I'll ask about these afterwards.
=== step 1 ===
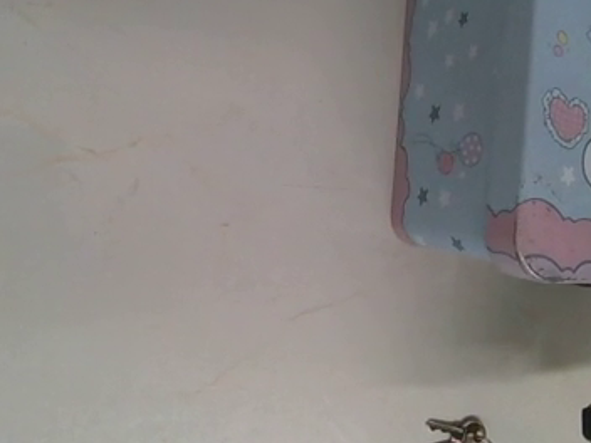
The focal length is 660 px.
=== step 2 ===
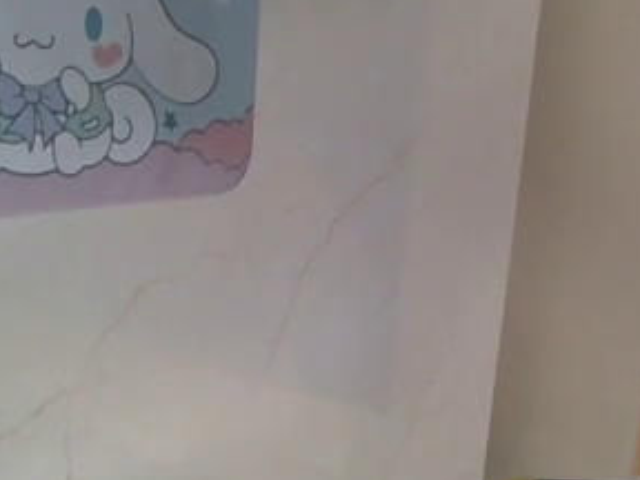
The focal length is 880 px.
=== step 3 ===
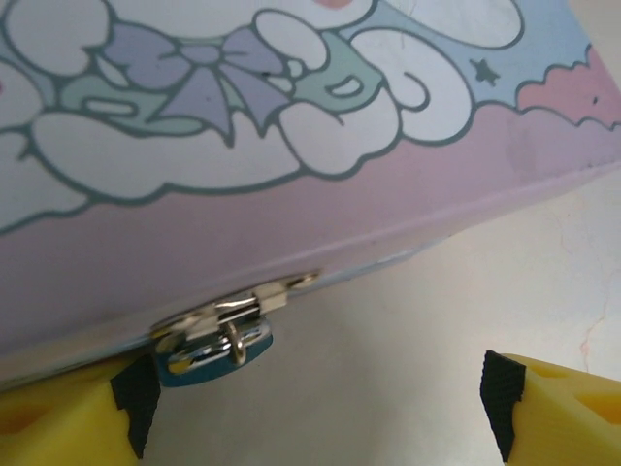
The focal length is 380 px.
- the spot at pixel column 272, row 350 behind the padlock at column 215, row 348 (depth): 0.03 metres
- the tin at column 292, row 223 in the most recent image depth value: 0.04 metres
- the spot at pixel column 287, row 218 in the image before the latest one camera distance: 0.43 metres
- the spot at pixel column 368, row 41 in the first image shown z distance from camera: 0.25 metres
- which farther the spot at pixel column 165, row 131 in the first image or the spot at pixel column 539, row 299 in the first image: the spot at pixel column 539, row 299 in the first image
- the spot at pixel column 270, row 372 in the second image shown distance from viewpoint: 0.44 metres
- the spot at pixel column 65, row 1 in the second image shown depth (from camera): 0.21 metres
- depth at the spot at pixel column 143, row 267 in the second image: 0.35 metres
